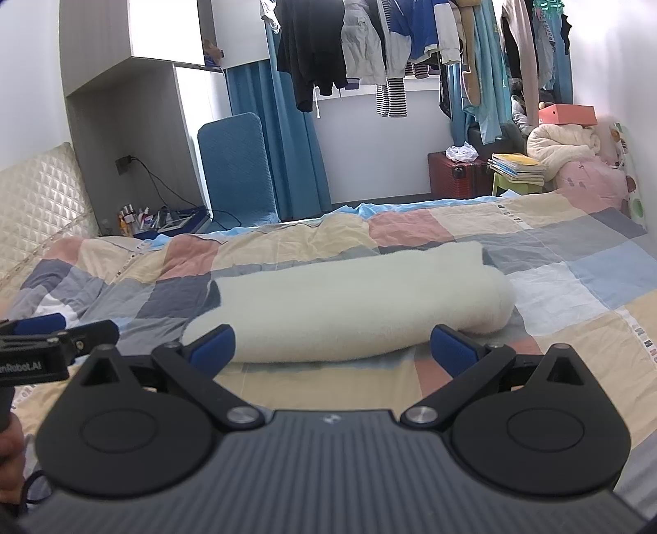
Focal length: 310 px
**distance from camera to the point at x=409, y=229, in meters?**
0.692 m

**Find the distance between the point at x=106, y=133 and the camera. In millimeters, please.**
1200 mm

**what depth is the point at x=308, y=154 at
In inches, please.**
86.7 in

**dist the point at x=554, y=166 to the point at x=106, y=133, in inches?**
97.9 in

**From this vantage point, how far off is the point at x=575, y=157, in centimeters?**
125.2 cm

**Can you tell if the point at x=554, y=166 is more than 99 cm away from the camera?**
yes

